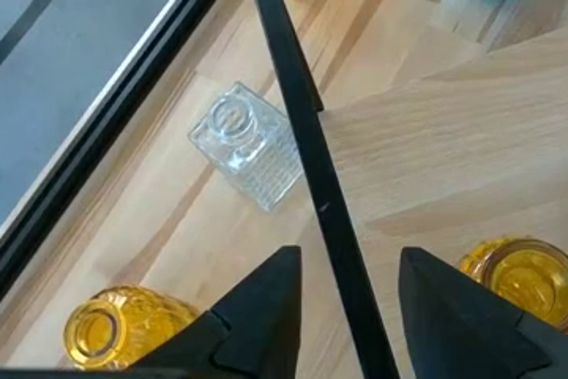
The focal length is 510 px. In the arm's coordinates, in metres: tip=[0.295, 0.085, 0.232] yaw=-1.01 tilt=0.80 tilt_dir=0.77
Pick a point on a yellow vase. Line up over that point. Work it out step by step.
Yellow vase: pixel (523, 269)
Spot straight below the gripper: (383, 318)
Error right in the picture ≈ 0.051 m
Error up in the picture ≈ 0.020 m
Picture right, in the arm's axes = (cos(yaw), sin(yaw)) = (cos(-1.01), sin(-1.01)) = (0.532, -0.847)
Picture up, in the arm's axes = (-sin(yaw), cos(yaw)) = (0.847, 0.532)
Move = error right × picture right + error up × picture up = 0.051 × (0.532, -0.847) + 0.020 × (0.847, 0.532) = (0.044, -0.033) m
New position = tip + move = (0.295, 0.085) + (0.044, -0.033) = (0.339, 0.052) m
Length of the move = √(0.044² + (-0.033)²) = 0.055 m
Lined up before moving (within 0.02 m)? 0.055 ≥ 0.02, so no
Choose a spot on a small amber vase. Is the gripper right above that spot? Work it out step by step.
Small amber vase: pixel (130, 318)
Spot straight below the gripper: (383, 318)
Error right in the picture ≈ -0.145 m
Error up in the picture ≈ 0.020 m
Picture right, in the arm's axes = (cos(yaw), sin(yaw)) = (cos(-1.01), sin(-1.01)) = (0.532, -0.847)
Picture up, in the arm's axes = (-sin(yaw), cos(yaw)) = (0.847, 0.532)
Move = error right × picture right + error up × picture up = -0.145 × (0.532, -0.847) + 0.020 × (0.847, 0.532) = (-0.060, 0.133) m
New position = tip + move = (0.295, 0.085) + (-0.060, 0.133) = (0.235, 0.218) m
Length of the move = √((-0.060)² + 0.133²) = 0.146 m
Lined up (within 0.02 m)? 0.146 ≥ 0.02, so no
